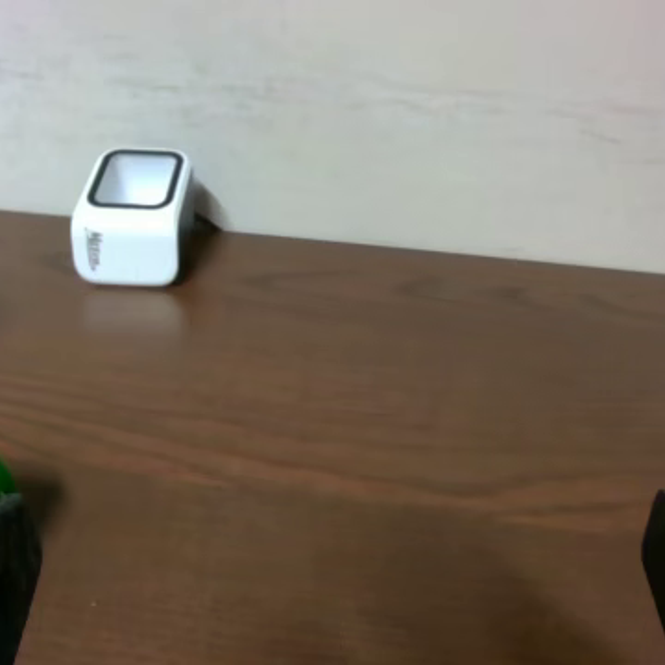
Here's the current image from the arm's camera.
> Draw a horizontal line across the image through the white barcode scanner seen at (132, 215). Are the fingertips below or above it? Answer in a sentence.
In the image, the fingertips are below the white barcode scanner seen at (132, 215).
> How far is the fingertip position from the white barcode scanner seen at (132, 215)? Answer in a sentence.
The gap is 440 mm.
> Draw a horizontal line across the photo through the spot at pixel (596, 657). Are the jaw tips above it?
Yes.
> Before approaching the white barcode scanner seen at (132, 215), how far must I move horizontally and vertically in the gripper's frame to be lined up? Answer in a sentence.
It's 166 mm left and 45 mm down in the gripper's frame.
